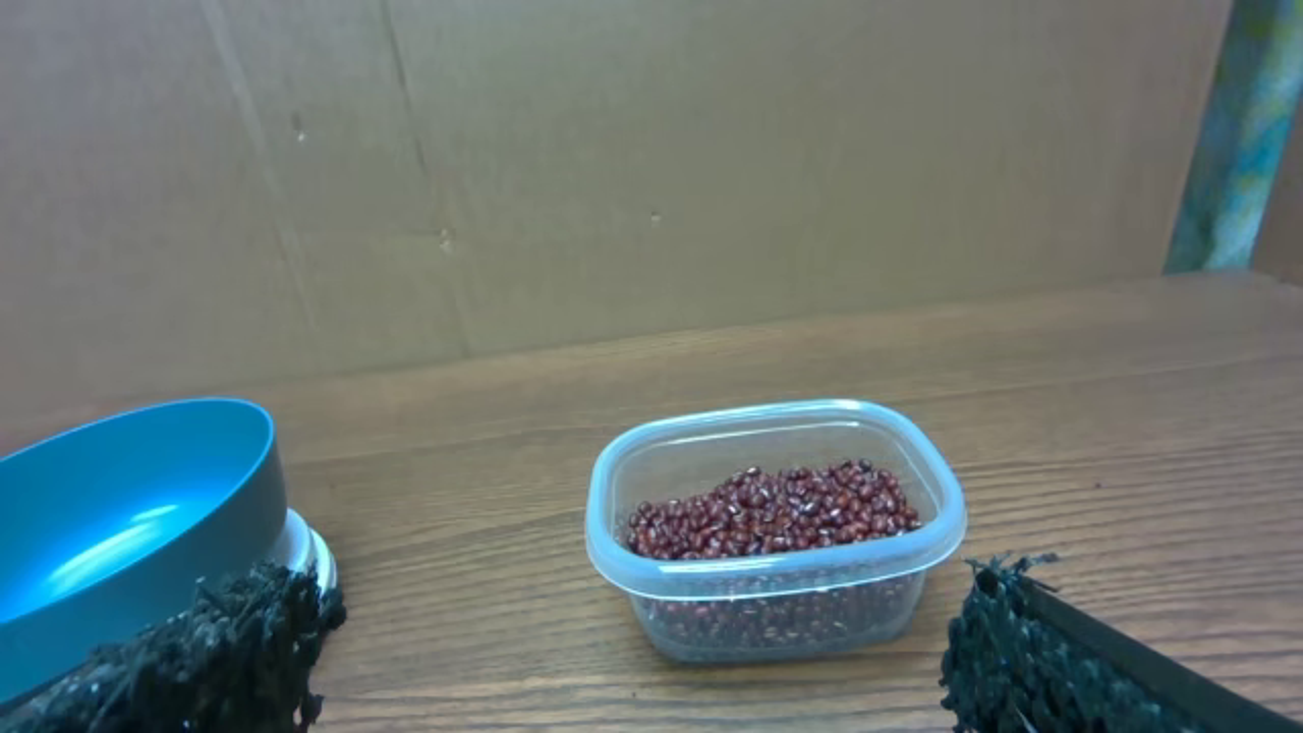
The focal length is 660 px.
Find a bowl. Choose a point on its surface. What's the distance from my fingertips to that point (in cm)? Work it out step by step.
Where the fingertips would meet: at (644, 605), depth ≈ 9.5 cm
Bowl: at (811, 601), depth ≈ 26.4 cm
Ahead = object depth - fingertip depth = 26.4 - 9.5 = 16.9 cm
Right of the fingertips ≈ 6.6 cm
Down from the fingertips ≈ 6.1 cm
Straight-line distance = √(ahead² + right² + down²) = √(16.9² + 6.6² + 6.1²) = 19.1 cm
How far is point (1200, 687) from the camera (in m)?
0.062
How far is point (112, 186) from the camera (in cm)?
57.4
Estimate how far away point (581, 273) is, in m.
0.617
